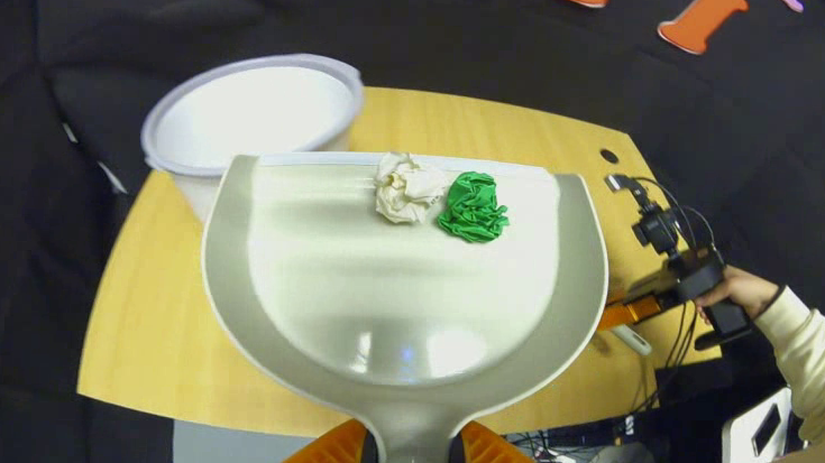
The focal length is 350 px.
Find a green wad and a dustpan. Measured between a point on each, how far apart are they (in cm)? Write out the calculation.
Green wad: at (474, 207), depth ≈ 16.9 cm
Dustpan: at (409, 290), depth ≈ 16.5 cm
Difference in the image plane ≈ 5.6 cm
Depth difference = 16.9 − 16.5 = 0.4 cm
Straight-line distance = √(difference in the image plane² + depth difference²) = √(5.6² + 0.4²) = 5.6 cm
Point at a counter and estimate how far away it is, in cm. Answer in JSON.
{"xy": [162, 358], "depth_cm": 37.1}
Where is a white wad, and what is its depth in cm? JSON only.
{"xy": [406, 187], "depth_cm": 16.0}
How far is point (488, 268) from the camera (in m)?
0.171
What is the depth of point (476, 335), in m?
0.161
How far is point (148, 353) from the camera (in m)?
0.370
